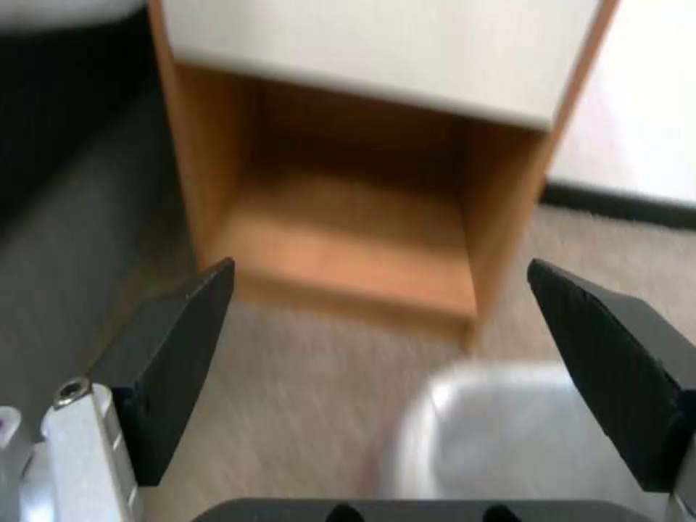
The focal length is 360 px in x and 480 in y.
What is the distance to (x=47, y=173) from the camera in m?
0.307

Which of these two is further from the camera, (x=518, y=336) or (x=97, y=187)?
(x=518, y=336)

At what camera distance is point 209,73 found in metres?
0.419

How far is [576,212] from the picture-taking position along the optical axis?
752mm

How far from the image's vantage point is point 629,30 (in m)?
0.570

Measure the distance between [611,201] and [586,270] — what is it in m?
0.146

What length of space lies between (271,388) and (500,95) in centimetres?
36.3

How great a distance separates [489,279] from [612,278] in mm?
401

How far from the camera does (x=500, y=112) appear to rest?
1.064ft

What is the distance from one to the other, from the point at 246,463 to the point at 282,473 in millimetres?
43

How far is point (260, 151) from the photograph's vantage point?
623mm

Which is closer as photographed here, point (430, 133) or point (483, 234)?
point (483, 234)

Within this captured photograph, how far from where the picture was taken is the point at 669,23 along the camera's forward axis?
1.835ft

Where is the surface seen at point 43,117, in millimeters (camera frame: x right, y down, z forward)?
(-248, -87, 284)

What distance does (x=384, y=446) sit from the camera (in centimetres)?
43.7

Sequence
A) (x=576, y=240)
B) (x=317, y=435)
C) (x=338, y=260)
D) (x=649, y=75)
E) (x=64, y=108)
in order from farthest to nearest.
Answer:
(x=576, y=240), (x=649, y=75), (x=338, y=260), (x=317, y=435), (x=64, y=108)

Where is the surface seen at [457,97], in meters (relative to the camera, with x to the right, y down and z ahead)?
(0.099, -0.111, 0.320)

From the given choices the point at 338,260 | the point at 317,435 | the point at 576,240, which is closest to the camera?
the point at 317,435

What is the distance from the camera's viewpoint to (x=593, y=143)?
674 mm

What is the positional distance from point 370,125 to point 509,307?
0.348m

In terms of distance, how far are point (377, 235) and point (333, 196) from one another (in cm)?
9.3

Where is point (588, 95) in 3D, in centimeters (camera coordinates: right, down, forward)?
(43.2, -22.3, 63.0)

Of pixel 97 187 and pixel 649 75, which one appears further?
pixel 649 75
